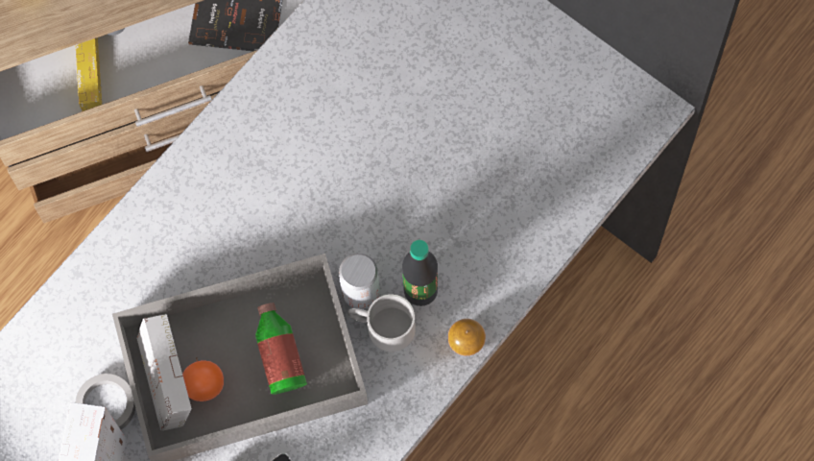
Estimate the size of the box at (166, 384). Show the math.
True size ~ 19.1 cm
Endpoints: (149, 318), (177, 427)
Apparent size = sqrt((177 - 149)**2 + (427 - 318)**2) = 113 px
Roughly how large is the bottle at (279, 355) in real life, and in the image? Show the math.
True size ~ 15.4 cm
Endpoints: (265, 305), (289, 390)
Apparent size = sqrt((289 - 265)**2 + (390 - 305)**2) = 88 px
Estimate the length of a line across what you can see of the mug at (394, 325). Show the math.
True size ~ 9.5 cm
Endpoints: (373, 302), (409, 342)
Apparent size = sqrt((409 - 373)**2 + (342 - 302)**2) = 54 px
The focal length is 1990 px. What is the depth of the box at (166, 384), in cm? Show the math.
Distance from the camera = focal length * true size / apparent size = 1990 * 19.1 / 113 = 336.4 cm
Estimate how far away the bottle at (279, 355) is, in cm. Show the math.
Distance from the camera = focal length * true size / apparent size = 1990 * 15.4 / 88 = 348.2 cm
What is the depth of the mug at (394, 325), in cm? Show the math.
Distance from the camera = focal length * true size / apparent size = 1990 * 9.5 / 54 = 350.1 cm
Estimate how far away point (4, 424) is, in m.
3.430
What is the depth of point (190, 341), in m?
3.469
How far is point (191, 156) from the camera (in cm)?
358.5
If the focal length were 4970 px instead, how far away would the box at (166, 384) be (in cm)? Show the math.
Distance from the camera = focal length * true size / apparent size = 4970 * 19.1 / 113 = 840.1 cm
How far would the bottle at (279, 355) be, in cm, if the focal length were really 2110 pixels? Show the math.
Distance from the camera = focal length * true size / apparent size = 2110 * 15.4 / 88 = 369.2 cm
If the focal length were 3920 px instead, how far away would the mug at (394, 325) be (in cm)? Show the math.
Distance from the camera = focal length * true size / apparent size = 3920 * 9.5 / 54 = 689.6 cm
